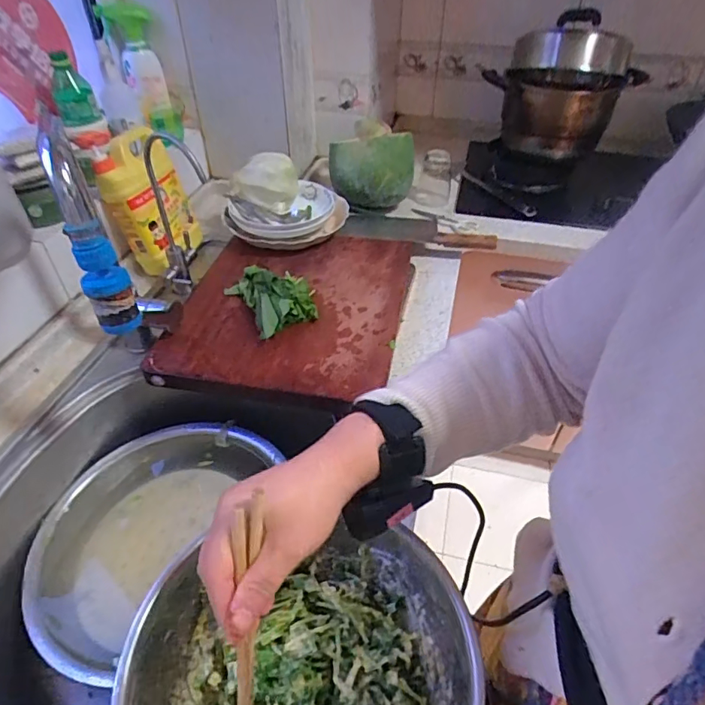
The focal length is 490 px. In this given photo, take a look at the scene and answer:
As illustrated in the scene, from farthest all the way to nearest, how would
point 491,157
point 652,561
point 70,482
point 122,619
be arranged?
point 491,157 > point 70,482 > point 122,619 > point 652,561

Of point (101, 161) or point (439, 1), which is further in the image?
point (439, 1)

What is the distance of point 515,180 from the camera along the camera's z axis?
1.230m

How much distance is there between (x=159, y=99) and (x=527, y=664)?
1.024 meters

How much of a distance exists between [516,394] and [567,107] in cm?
91.9

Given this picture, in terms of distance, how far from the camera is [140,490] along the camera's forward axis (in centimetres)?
72.6

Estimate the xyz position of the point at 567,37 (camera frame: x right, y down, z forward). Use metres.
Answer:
(0.428, -0.625, 0.964)

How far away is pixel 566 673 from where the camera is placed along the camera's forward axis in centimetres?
30.6

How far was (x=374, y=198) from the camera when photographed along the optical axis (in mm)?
1012

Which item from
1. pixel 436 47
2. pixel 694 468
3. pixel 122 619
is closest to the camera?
pixel 694 468

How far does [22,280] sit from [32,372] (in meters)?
0.130

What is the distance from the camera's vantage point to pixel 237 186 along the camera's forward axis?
0.905 metres

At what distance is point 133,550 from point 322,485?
49.7cm

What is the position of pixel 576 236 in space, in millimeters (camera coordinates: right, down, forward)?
(465, -241, 1006)

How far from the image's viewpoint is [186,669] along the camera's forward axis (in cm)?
40.8

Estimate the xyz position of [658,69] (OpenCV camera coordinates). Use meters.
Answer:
(0.777, -0.718, 1.231)

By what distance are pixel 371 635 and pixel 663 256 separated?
38.1cm

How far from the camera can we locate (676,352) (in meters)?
0.220

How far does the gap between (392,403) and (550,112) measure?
947 millimetres

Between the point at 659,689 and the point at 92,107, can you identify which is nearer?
the point at 659,689

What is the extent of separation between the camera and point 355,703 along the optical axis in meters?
0.392

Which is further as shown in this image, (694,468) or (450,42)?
(450,42)

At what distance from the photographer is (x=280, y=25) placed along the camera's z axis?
0.903m
